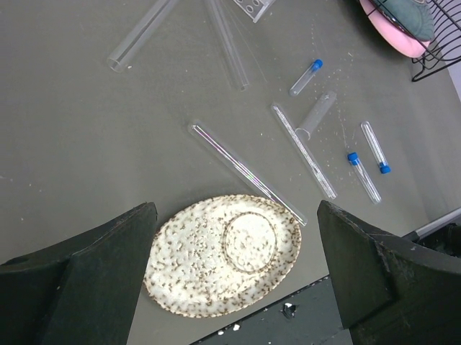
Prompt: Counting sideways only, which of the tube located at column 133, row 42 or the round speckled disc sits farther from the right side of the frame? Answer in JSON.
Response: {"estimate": "the tube"}

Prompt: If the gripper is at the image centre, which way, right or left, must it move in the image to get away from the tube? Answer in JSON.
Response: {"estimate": "right"}

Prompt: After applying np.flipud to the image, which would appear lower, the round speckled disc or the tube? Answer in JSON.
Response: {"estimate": "the tube"}

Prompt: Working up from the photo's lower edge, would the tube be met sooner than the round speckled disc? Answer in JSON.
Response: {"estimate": "no"}

